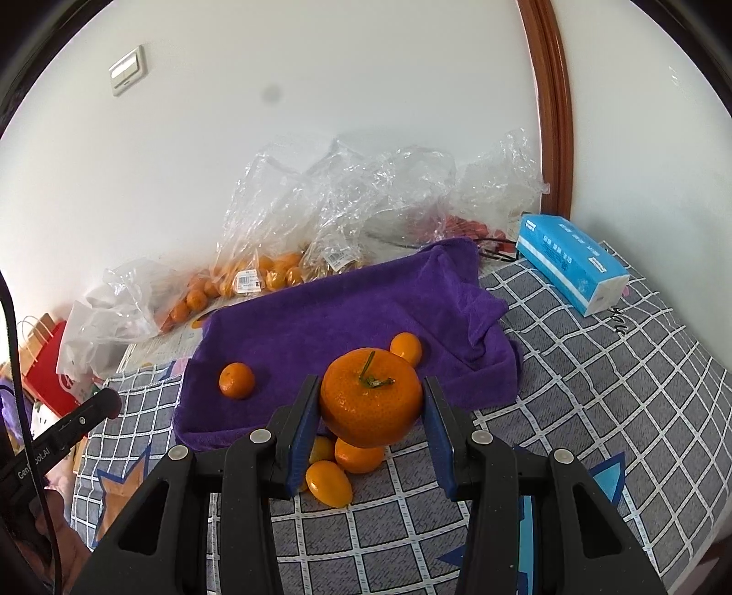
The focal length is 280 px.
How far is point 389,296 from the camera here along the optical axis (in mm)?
361

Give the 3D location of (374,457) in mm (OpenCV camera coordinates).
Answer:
(2, 111, 195)

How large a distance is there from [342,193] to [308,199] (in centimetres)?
7.6

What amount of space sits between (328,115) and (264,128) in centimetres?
11.0

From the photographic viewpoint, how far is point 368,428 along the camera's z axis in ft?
0.318

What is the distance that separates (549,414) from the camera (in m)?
0.195

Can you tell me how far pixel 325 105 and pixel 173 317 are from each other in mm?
450

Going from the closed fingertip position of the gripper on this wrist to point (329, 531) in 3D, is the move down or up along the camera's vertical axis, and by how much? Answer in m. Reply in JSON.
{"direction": "down", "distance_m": 0.132}

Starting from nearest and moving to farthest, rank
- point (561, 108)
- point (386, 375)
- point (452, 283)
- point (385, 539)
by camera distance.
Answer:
point (386, 375) → point (385, 539) → point (452, 283) → point (561, 108)

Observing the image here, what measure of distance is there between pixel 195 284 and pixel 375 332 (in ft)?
1.185

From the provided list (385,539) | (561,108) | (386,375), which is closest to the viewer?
(386,375)

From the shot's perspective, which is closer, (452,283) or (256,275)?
(452,283)

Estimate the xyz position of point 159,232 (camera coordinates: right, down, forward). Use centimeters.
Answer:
(-42.9, -16.1, 43.6)

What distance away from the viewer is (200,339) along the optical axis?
378 mm

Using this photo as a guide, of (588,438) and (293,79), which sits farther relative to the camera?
(293,79)

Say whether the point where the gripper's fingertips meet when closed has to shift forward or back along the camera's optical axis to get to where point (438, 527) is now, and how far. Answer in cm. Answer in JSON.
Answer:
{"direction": "forward", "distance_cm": 2.7}

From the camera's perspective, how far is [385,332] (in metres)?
0.313

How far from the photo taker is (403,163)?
0.939ft

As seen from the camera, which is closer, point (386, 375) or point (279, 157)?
point (386, 375)

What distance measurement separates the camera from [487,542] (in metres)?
0.040

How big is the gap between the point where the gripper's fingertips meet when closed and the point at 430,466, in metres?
0.121

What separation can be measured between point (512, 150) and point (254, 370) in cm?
51.1

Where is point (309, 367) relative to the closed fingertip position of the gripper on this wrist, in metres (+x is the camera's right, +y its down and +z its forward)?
(-0.069, 0.024, 0.170)

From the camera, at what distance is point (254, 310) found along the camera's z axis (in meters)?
0.361

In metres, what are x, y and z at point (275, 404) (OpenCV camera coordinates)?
(-0.099, 0.095, 0.268)

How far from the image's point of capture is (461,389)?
215 millimetres

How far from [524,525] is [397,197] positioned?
0.377 meters
